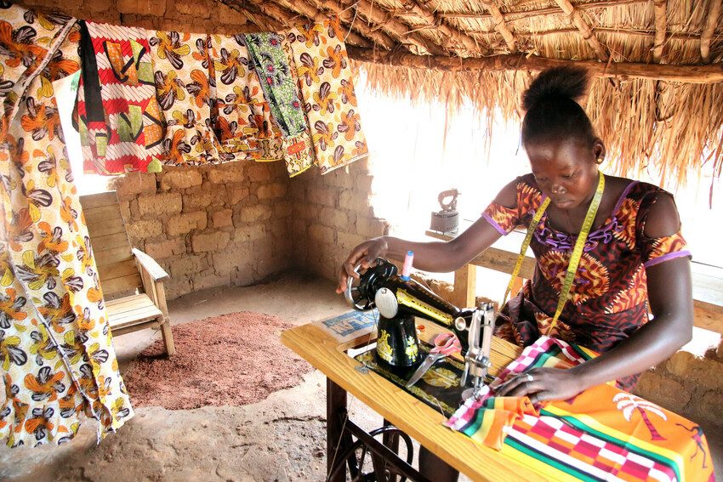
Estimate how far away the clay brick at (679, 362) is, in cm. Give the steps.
Opposite edges: (662, 364), (692, 364)
Physical span across the view ≈ 17.7 cm
Span in the image = 692 - 662 = 30 px
Focal length ≈ 470 px
Depth = focal length * physical span / span in the image = 470 * 17.7 / 30 = 277.3 cm
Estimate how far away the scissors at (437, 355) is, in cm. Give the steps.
Opposite edges: (406, 384), (458, 344)
Physical span across the view ≈ 23.2 cm
Span in the image = sqrt((458 - 406)^2 + (384 - 344)^2) = 66 px
Depth = focal length * physical span / span in the image = 470 * 23.2 / 66 = 165.2 cm
